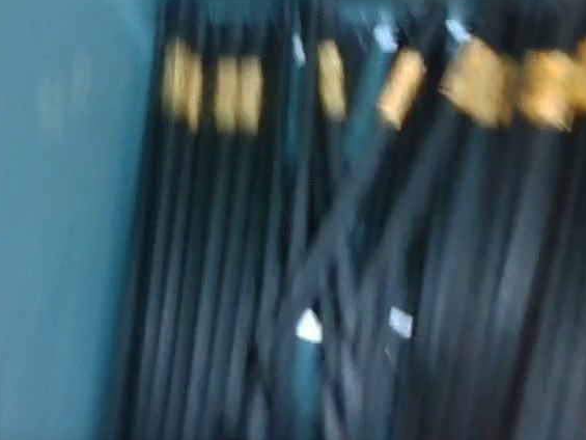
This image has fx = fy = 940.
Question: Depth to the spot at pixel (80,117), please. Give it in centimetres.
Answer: 26.1cm

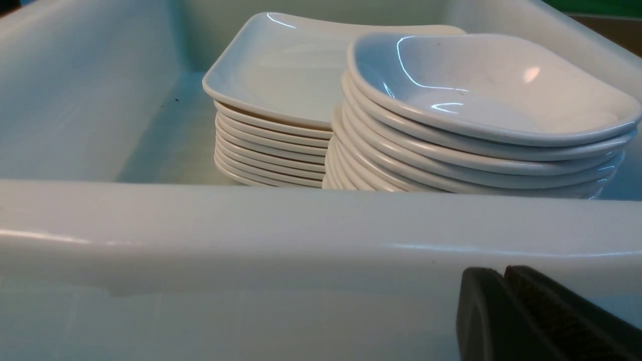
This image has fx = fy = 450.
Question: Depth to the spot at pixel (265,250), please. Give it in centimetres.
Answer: 12.3cm

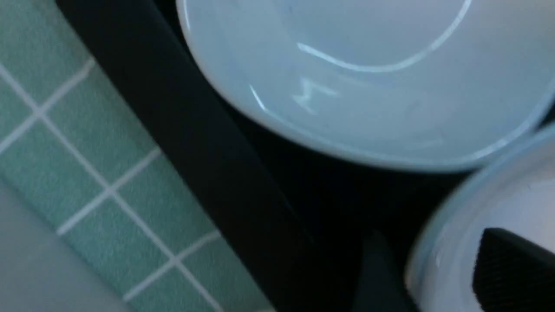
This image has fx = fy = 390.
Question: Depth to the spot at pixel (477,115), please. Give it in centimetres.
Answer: 12.5cm

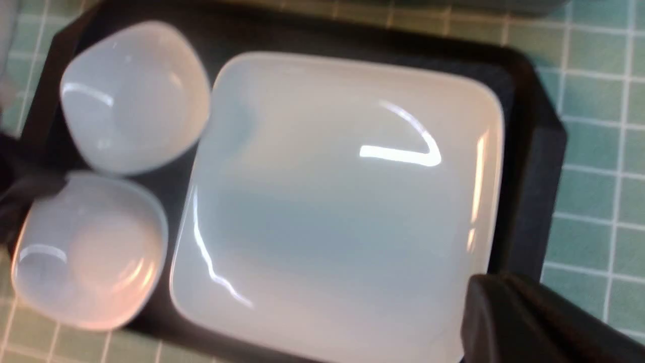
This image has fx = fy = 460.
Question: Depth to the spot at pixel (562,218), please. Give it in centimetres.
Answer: 35.5cm

